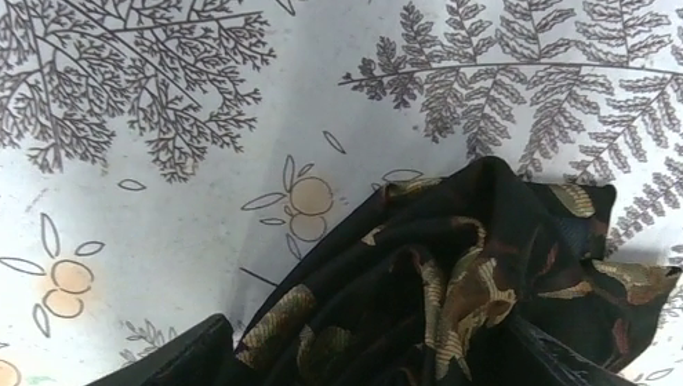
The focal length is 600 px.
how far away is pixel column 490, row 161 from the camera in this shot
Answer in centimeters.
13.8 centimeters.

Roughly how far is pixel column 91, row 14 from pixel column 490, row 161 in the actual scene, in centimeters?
9.0 centimeters.

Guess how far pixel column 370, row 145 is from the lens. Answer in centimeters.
13.9 centimeters.

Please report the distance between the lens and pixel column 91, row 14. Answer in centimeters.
12.6 centimeters.

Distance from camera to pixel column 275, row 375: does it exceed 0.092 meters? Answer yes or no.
Yes.

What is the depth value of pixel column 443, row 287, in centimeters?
11.8 centimeters.

